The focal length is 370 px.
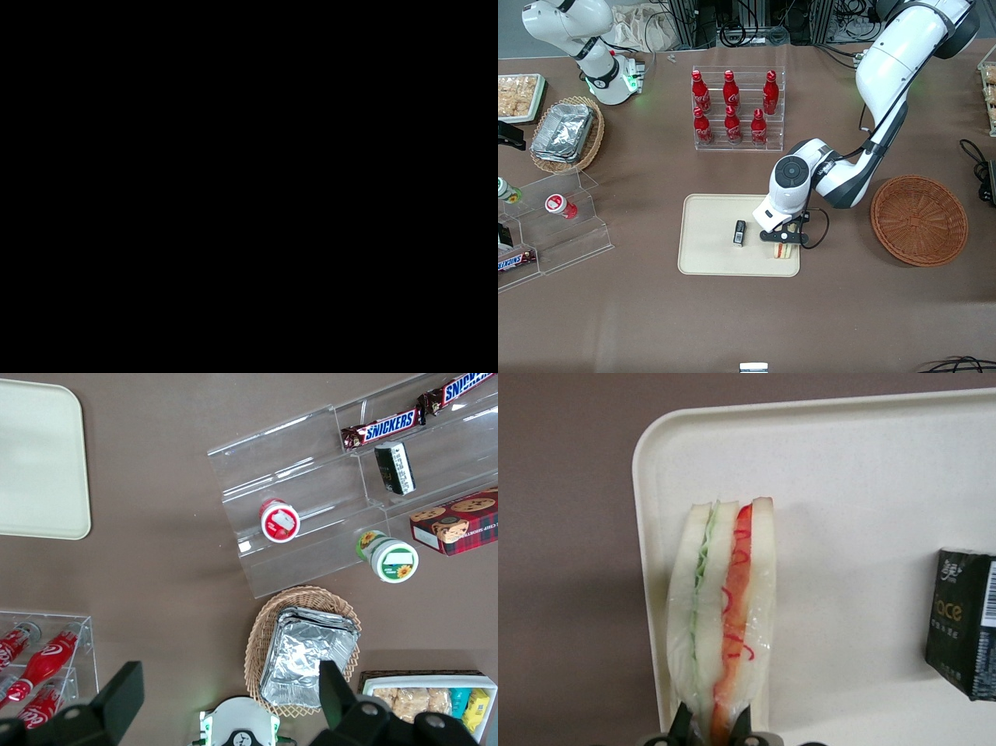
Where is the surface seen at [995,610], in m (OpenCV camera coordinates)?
(0.120, 0.025, 0.169)

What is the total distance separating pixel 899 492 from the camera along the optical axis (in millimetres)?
221

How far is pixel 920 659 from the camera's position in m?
0.228

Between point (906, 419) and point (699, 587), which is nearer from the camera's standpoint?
point (699, 587)

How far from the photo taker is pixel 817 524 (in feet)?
0.737

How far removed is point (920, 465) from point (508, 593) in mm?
271

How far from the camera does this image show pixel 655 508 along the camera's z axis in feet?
0.751

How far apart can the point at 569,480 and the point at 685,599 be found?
0.133 m

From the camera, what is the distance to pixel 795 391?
0.221 meters

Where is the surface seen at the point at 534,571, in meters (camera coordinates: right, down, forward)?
(-0.135, 0.007, 0.238)

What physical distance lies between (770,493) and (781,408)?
49 mm

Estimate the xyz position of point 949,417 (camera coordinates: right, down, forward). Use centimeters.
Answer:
(12.2, -8.6, 21.6)

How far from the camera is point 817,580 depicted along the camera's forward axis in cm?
22.7

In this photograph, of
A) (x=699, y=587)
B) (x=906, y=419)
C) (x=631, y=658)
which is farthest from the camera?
(x=631, y=658)

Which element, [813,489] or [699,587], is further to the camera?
[813,489]

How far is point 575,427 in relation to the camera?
23.0 centimetres

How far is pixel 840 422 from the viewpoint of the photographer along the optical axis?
22.0 cm

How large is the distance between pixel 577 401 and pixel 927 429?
21.2 cm

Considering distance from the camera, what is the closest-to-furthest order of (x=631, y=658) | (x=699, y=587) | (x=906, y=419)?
(x=699, y=587) → (x=906, y=419) → (x=631, y=658)

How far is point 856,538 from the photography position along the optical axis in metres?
0.224

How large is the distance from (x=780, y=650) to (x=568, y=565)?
0.476 ft

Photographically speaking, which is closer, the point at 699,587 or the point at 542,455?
the point at 699,587

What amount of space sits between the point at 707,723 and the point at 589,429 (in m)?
0.190
